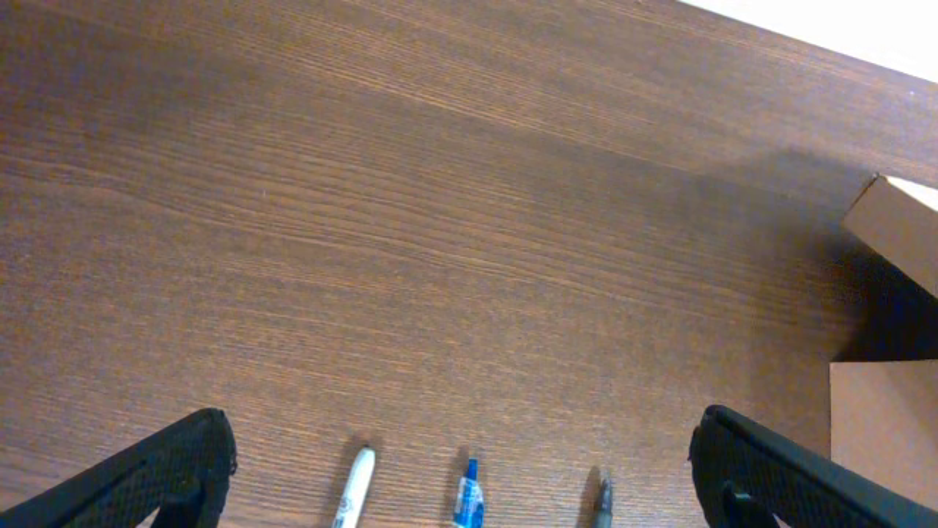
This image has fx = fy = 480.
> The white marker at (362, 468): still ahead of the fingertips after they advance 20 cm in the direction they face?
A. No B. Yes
A
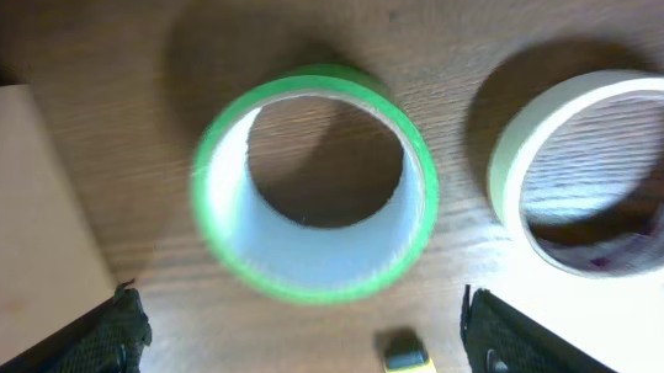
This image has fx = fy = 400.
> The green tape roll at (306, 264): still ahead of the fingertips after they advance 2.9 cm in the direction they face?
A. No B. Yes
B
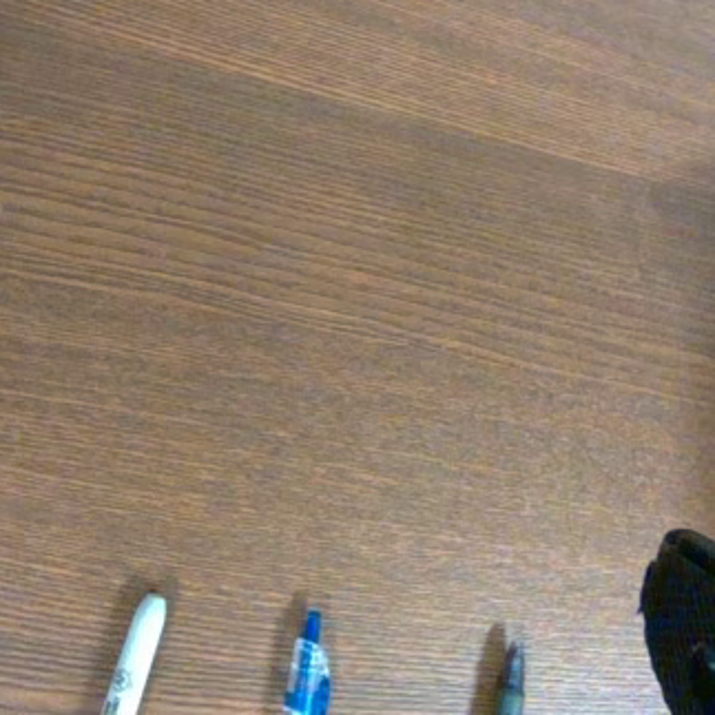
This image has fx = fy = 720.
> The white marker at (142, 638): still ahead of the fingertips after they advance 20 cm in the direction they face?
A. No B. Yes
A
